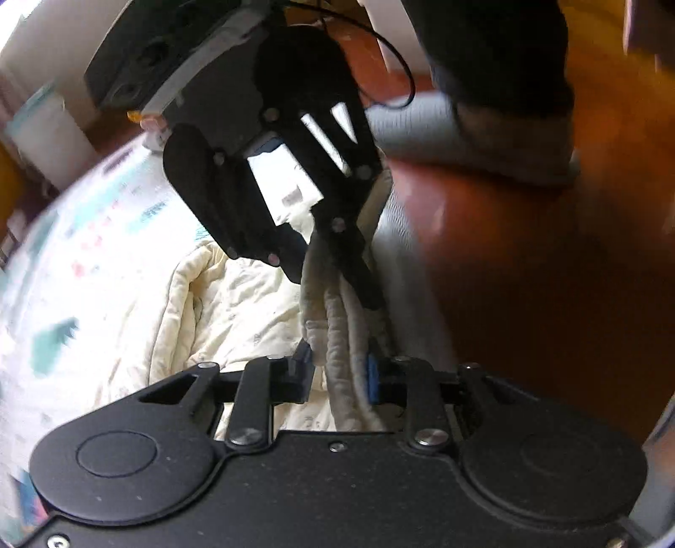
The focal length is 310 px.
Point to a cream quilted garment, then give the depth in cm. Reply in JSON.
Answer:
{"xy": [236, 304], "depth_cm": 28.7}

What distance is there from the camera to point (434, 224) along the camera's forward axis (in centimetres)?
29.6

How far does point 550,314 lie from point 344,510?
0.244 m

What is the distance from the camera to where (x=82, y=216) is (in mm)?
696

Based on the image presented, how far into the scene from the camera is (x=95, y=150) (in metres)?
1.039

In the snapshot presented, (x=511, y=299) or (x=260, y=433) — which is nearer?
(x=260, y=433)

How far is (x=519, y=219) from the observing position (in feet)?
0.886

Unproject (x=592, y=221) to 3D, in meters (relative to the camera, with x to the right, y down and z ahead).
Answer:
(0.259, -0.051, 0.240)

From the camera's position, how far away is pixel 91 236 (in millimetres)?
577

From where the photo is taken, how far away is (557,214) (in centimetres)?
25.8

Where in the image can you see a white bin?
[47, 127]

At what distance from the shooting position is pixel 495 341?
0.219m

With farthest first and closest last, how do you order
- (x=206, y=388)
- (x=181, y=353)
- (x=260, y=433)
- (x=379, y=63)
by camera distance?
(x=379, y=63), (x=181, y=353), (x=206, y=388), (x=260, y=433)

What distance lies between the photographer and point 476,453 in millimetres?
51

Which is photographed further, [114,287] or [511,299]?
[114,287]

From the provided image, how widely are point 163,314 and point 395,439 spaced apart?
0.288 m

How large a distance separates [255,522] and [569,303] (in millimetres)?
271

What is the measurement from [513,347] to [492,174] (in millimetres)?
197

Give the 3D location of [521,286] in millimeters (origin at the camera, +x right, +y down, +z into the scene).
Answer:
(155, 12, 235)
